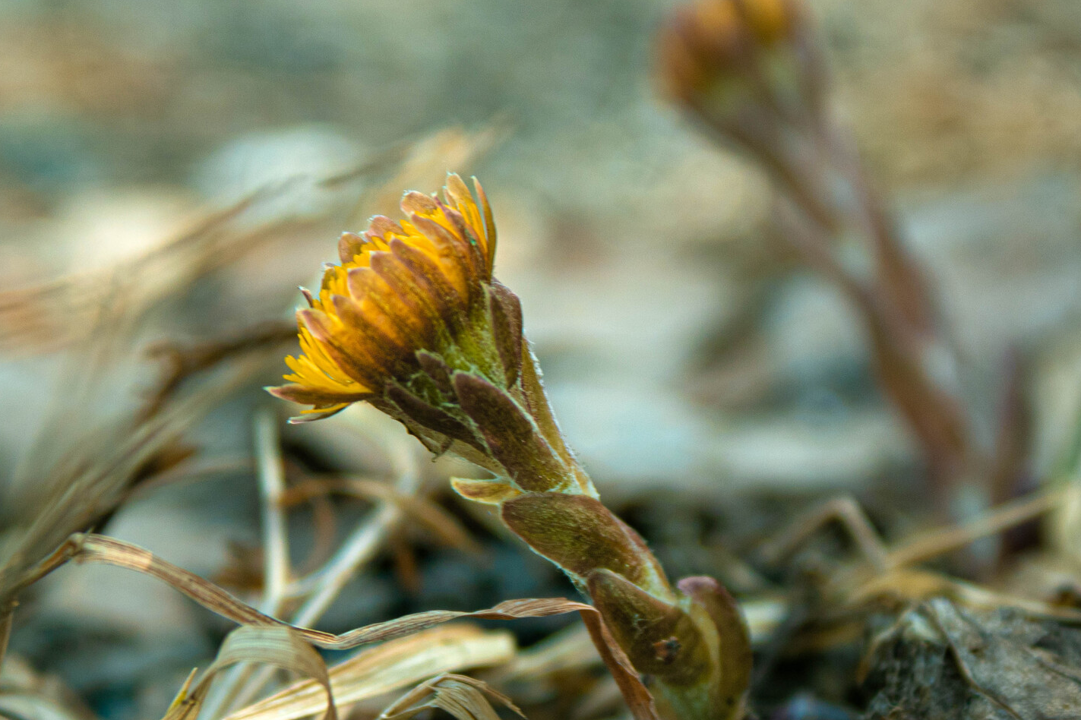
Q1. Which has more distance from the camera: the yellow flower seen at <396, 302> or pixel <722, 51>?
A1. pixel <722, 51>

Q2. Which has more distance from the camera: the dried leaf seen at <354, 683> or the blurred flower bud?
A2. the blurred flower bud

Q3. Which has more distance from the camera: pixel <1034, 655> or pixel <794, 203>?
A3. pixel <794, 203>

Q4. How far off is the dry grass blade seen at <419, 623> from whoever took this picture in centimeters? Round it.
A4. 9 cm

